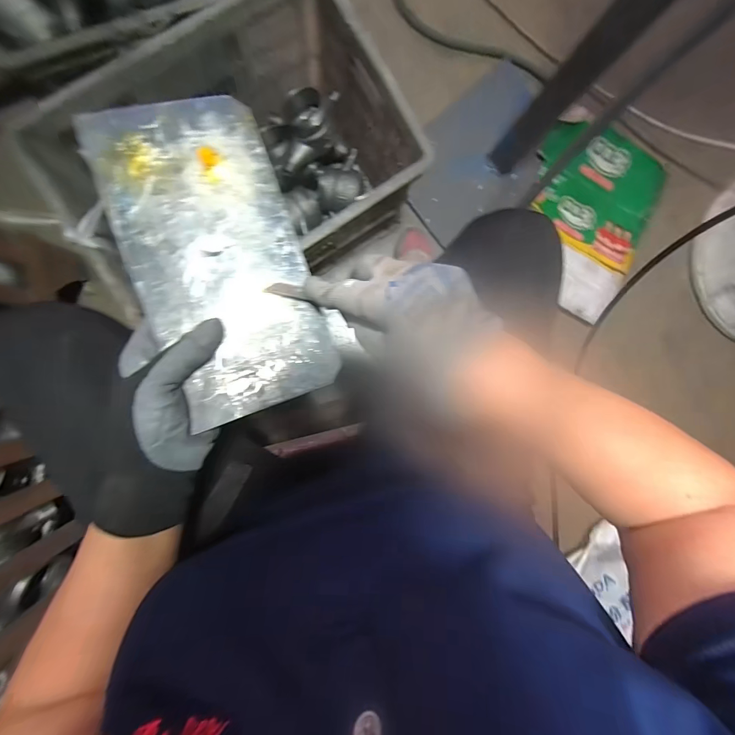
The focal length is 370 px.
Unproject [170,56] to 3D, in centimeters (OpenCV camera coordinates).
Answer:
(-25.0, -39.4, 46.2)

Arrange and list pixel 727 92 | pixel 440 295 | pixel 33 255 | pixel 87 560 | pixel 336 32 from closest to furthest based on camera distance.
pixel 440 295 → pixel 87 560 → pixel 336 32 → pixel 33 255 → pixel 727 92

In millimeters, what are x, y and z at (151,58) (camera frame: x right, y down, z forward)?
(-266, -382, 451)

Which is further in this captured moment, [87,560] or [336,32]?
[336,32]

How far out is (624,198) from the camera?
0.756 metres

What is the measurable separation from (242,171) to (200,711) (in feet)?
1.047

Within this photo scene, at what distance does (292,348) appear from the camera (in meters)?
0.280

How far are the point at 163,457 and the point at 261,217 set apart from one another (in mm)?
185

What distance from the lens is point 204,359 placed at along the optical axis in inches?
10.04

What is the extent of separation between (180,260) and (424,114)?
0.663 m

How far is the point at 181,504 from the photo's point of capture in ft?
0.879

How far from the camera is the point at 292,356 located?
280 mm

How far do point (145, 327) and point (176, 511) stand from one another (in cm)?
13.4

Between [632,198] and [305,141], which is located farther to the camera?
[632,198]

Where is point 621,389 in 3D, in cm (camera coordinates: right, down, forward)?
(52.7, 4.6, 75.9)

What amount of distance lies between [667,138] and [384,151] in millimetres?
628

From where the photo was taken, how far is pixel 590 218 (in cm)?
74.8

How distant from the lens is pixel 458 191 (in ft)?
2.415

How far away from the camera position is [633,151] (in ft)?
2.482

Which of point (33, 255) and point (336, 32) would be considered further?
point (33, 255)

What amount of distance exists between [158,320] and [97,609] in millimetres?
195

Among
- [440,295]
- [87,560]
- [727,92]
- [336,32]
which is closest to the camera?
[440,295]

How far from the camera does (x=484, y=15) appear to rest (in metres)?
0.741
